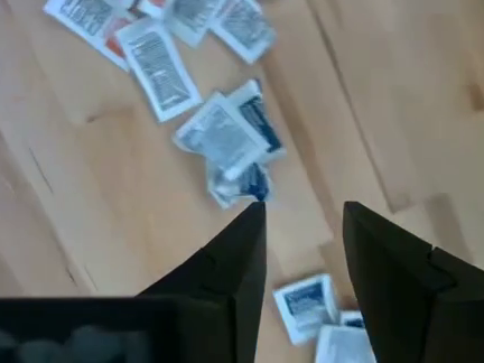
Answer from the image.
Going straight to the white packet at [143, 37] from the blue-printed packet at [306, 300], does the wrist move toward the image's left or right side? left
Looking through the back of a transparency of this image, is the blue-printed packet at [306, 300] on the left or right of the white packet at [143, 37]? left
